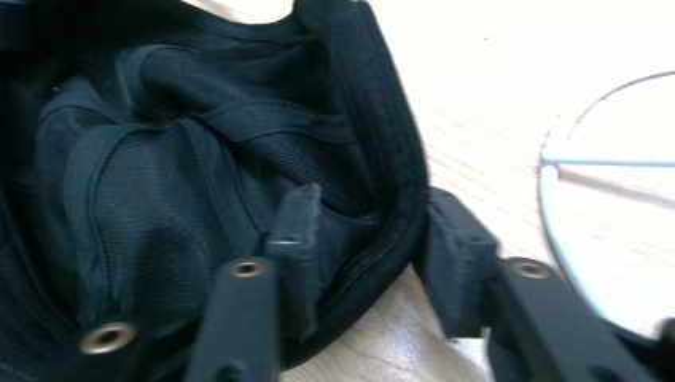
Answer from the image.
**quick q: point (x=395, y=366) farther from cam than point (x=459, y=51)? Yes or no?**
No.

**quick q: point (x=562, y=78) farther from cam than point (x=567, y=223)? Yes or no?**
Yes.

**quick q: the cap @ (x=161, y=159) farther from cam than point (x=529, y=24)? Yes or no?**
No.

